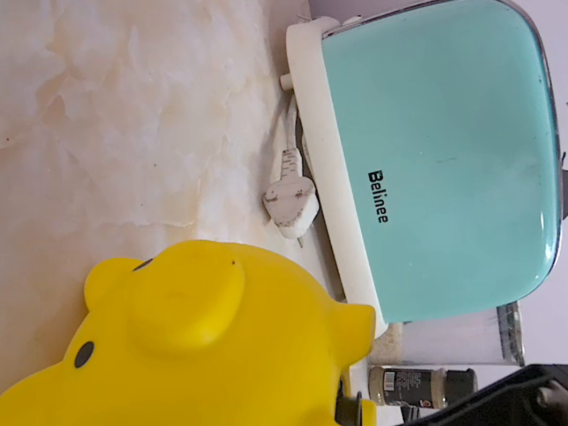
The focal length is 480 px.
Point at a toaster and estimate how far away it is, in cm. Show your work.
Pixel: (442, 152)
Edges: (399, 9), (473, 312)
Apparent span = √((473 - 399)² + (312 - 9)²) = 312 px
True span ≈ 25.4 cm
Depth = focal length × true span / apparent span = 480 × 25.4 / 312 = 39.1 cm
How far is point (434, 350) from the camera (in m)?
0.520
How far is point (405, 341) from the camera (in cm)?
53.1
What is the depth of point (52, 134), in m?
0.186
